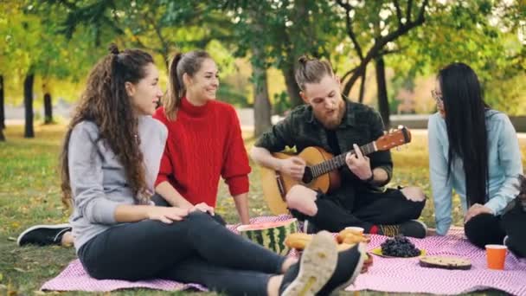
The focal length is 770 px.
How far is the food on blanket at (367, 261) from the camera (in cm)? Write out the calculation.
Edge pixels: (368, 253), (363, 273)
True size ≈ 12.3 cm
Size in pixels = √((368 − 363)² + (273 − 253)²) = 21 px
Distance = focal length × true size ÷ size in pixels = 770 × 12.3 ÷ 21 = 451.0 cm
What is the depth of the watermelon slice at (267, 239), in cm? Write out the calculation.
Edge pixels: (236, 230), (297, 223)
True size ≈ 37.5 cm
Size in pixels = √((297 − 236)² + (230 − 223)²) = 61 px
Distance = focal length × true size ÷ size in pixels = 770 × 37.5 ÷ 61 = 473.4 cm
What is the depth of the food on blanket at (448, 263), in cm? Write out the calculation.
Edge pixels: (418, 260), (471, 264)
True size ≈ 32.2 cm
Size in pixels = √((471 − 418)² + (264 − 260)²) = 53 px
Distance = focal length × true size ÷ size in pixels = 770 × 32.2 ÷ 53 = 467.8 cm
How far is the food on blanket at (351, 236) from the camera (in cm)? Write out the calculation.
Edge pixels: (336, 238), (368, 236)
True size ≈ 19.1 cm
Size in pixels = √((368 − 336)² + (238 − 236)²) = 32 px
Distance = focal length × true size ÷ size in pixels = 770 × 19.1 ÷ 32 = 459.6 cm
